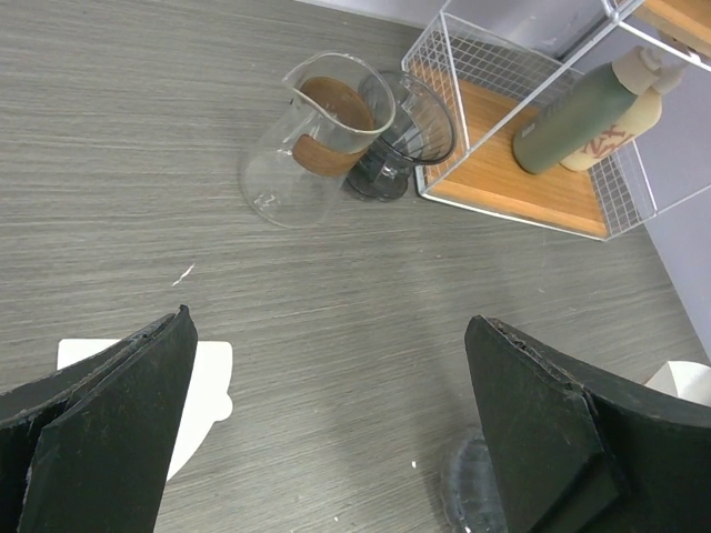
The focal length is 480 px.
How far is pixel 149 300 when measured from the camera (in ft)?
1.142

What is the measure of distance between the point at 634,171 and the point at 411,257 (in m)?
0.470

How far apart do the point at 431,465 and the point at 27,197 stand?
37.7 cm

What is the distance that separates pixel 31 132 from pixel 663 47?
47.9 centimetres

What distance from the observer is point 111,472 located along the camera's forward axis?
92 mm

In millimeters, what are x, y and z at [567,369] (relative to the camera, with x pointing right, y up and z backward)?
(43, -21, -97)

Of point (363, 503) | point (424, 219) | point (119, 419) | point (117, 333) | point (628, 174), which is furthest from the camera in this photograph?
point (628, 174)

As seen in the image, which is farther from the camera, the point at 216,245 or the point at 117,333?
the point at 216,245

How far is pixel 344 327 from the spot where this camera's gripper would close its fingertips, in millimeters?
269

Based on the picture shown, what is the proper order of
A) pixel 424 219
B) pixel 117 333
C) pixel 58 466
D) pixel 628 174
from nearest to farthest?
pixel 58 466 → pixel 117 333 → pixel 424 219 → pixel 628 174

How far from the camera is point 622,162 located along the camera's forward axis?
0.762 meters

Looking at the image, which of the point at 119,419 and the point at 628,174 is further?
the point at 628,174

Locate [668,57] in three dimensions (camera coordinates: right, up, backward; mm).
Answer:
(316, 211, -488)

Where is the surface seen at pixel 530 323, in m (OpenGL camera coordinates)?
(0.190, -0.062, -0.527)

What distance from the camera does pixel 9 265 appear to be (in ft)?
1.028

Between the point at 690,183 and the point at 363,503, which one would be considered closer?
the point at 363,503

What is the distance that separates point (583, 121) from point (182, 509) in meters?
0.540

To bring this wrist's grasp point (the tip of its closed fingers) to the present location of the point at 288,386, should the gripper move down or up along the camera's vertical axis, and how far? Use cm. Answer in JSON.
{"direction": "down", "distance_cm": 7.5}

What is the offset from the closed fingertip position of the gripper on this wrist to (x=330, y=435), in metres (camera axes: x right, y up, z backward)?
(-0.013, -0.114, -0.224)

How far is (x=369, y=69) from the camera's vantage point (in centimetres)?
36.1

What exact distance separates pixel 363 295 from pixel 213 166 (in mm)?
176

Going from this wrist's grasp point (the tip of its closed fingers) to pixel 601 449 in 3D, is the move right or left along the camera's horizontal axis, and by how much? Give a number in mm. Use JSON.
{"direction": "right", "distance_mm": 46}

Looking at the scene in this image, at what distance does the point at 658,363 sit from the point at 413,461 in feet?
1.295

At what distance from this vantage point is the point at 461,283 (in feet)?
1.646

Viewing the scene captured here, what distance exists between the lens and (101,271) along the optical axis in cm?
34.0

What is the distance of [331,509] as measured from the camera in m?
0.352

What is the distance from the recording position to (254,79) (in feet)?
1.568
